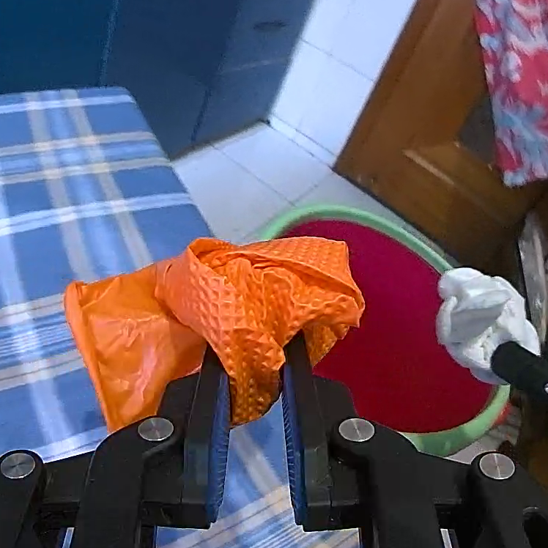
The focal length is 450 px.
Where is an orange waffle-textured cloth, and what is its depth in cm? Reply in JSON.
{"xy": [143, 330], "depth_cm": 12.2}
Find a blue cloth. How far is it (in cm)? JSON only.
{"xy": [4, 201], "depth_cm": 27.8}
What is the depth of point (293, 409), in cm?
8.7
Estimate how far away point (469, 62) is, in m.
1.091
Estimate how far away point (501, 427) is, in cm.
89.6
